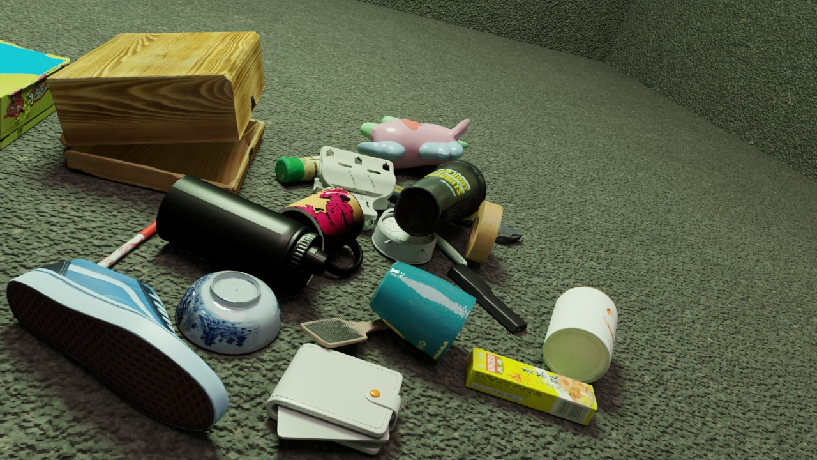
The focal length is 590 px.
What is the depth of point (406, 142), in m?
1.054
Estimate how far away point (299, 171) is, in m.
0.944
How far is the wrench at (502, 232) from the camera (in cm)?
100.7
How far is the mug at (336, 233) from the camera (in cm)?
78.0
